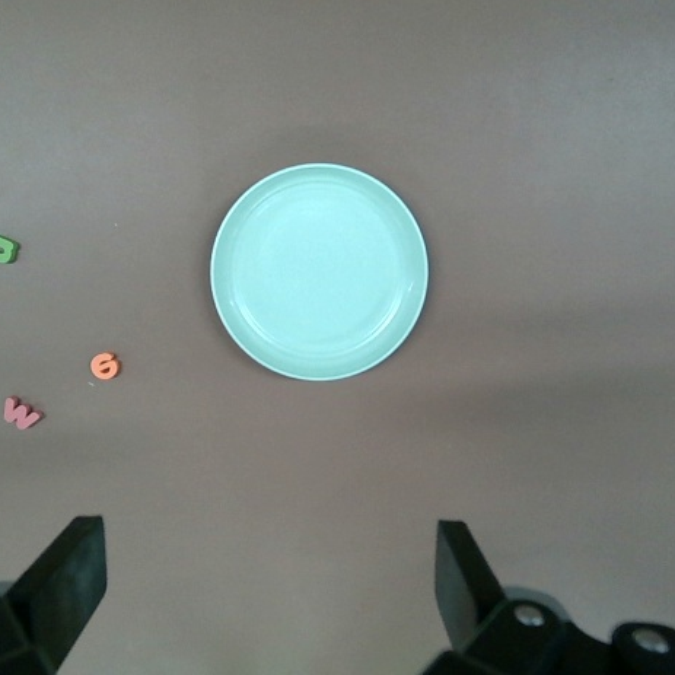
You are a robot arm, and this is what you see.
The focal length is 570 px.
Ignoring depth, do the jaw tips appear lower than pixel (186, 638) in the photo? No.
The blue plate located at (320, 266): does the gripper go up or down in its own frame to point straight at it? In gripper coordinates, pointing straight at the blue plate located at (320, 266) requires the gripper to move up.
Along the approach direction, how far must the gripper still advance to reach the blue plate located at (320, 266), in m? Around 0.381 m to go.
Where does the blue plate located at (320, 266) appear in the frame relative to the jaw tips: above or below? In the frame, the blue plate located at (320, 266) is above the jaw tips.
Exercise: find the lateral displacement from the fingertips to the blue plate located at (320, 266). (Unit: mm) 21 mm right to line up with the blue plate located at (320, 266).
